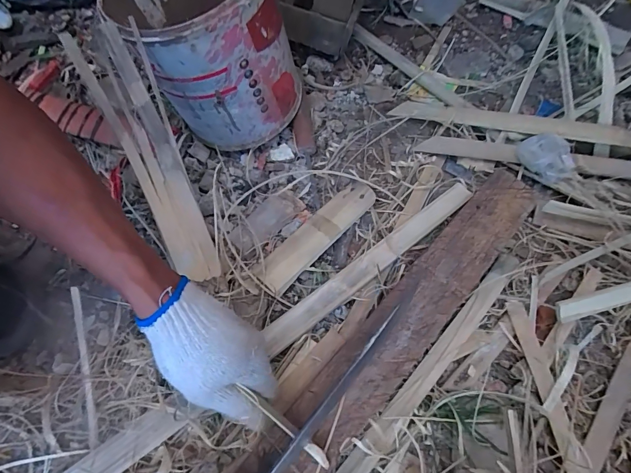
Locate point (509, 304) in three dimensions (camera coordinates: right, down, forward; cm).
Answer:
(21.9, 7.7, 41.4)

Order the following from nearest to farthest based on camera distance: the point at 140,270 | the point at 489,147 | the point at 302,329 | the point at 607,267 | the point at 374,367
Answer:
the point at 140,270 → the point at 374,367 → the point at 302,329 → the point at 607,267 → the point at 489,147

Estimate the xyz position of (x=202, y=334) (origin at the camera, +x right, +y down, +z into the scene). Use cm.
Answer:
(-9.3, 8.1, 30.0)

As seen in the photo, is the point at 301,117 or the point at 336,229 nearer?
the point at 336,229

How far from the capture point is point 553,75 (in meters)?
0.605

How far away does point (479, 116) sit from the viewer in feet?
1.763

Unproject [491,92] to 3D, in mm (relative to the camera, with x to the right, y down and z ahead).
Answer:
(277, -227, 578)

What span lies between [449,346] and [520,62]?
20.38 inches

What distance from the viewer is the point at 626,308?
40.4 centimetres

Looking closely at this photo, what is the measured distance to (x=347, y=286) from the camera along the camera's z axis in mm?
424

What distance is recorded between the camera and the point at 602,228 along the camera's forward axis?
452 millimetres

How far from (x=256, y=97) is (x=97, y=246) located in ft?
0.856

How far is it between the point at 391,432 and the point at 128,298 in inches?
10.45

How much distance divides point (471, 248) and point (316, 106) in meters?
0.318

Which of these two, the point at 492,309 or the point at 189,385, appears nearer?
the point at 189,385

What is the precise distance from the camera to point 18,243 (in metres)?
0.459

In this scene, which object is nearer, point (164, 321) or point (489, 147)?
point (164, 321)

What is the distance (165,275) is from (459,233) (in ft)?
1.030

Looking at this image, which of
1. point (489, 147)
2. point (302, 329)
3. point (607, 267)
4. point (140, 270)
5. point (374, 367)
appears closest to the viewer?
point (140, 270)

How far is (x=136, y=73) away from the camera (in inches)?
14.59

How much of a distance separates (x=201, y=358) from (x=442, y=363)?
0.248 metres

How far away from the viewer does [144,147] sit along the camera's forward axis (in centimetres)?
39.9

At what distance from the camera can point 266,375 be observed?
1.066 feet
